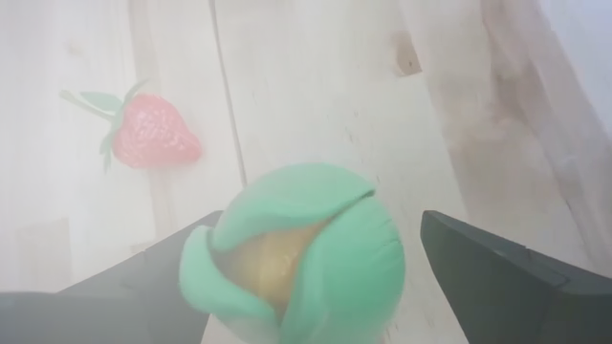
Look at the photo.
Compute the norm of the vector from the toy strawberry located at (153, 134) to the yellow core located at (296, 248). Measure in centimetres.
approx 8.5 centimetres
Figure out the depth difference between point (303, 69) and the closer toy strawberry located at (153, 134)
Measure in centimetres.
Around 2.2 centimetres deeper.
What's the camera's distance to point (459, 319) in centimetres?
Approximately 8.8 centimetres.
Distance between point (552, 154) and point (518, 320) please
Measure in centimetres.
About 8.5 centimetres, straight-line.
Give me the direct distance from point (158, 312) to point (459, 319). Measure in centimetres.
About 7.9 centimetres.
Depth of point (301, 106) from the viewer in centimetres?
About 13.9 centimetres from the camera.
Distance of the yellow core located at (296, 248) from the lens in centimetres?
Roughly 6.4 centimetres from the viewpoint.
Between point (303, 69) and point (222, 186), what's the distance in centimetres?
Straight line: 6.5 centimetres.
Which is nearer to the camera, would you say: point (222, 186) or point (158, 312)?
It looks like point (158, 312) is nearer.
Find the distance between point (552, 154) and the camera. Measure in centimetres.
Somewhere near 12.2 centimetres.
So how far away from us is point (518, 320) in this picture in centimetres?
That's 6.7 centimetres.
